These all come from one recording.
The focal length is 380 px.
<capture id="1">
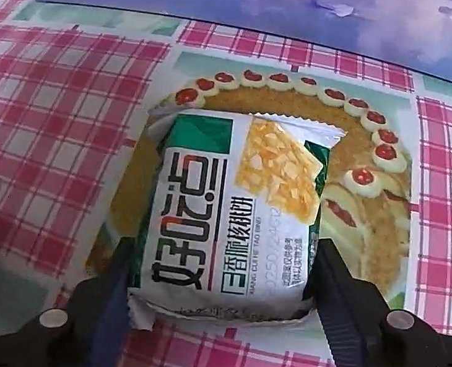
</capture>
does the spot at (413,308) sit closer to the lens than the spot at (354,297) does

No.

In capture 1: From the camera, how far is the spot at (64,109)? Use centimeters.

Around 16.4 centimeters.

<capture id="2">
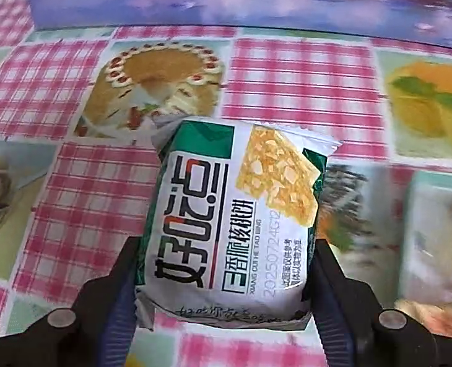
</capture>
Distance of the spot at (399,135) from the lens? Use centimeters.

Around 26.6 centimeters.

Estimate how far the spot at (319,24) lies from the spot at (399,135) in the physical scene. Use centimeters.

Around 13.3 centimeters.

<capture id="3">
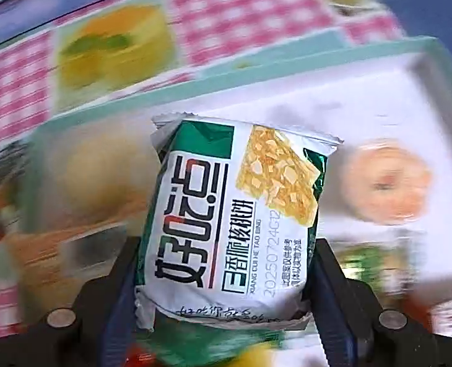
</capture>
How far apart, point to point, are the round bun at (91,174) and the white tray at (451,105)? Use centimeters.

Around 24.0 centimeters.

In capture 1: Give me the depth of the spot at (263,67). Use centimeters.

Around 17.7 centimeters.

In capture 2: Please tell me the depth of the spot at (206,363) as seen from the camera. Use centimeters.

Around 20.1 centimeters.

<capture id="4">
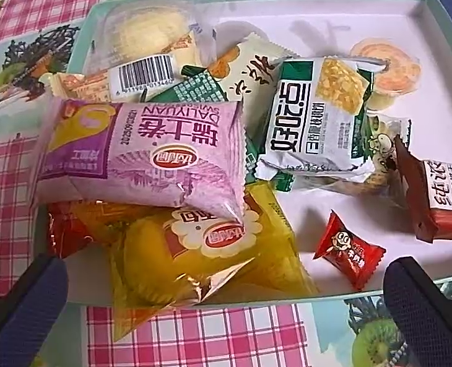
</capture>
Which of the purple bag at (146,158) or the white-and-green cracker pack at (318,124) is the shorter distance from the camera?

The purple bag.

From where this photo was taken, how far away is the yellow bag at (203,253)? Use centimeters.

Around 16.0 centimeters.

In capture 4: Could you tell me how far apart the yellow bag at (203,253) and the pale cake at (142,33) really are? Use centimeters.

Around 16.1 centimeters.

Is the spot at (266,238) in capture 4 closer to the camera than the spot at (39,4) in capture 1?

Yes.

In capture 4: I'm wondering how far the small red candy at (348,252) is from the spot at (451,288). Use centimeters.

Around 7.8 centimeters.

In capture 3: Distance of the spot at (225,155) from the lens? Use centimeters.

Around 12.2 centimeters.

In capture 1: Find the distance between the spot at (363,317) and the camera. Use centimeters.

Around 7.9 centimeters.

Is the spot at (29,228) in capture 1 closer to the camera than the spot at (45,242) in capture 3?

Yes.

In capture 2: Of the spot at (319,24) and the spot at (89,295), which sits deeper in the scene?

The spot at (319,24).

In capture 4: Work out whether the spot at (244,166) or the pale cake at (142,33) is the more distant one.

The pale cake at (142,33).

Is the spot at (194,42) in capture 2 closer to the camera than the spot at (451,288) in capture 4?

No.

